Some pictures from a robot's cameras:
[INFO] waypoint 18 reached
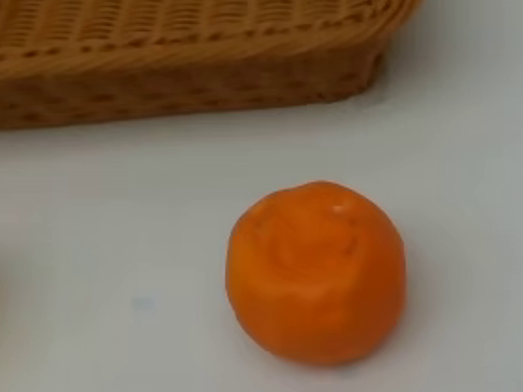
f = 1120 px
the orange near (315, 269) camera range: 42 cm.
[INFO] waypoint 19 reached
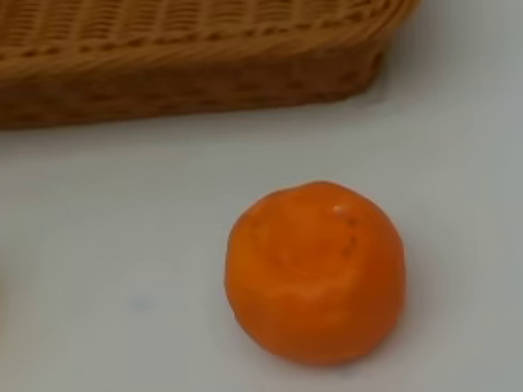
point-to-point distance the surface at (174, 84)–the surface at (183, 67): 3 cm.
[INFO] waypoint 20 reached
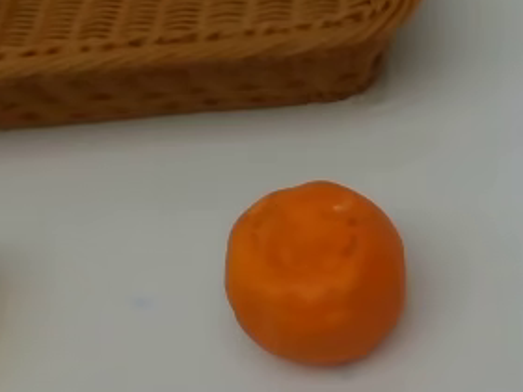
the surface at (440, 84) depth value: 54 cm.
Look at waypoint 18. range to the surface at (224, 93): 54 cm.
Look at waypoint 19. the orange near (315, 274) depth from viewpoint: 42 cm.
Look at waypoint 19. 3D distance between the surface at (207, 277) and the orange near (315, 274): 9 cm.
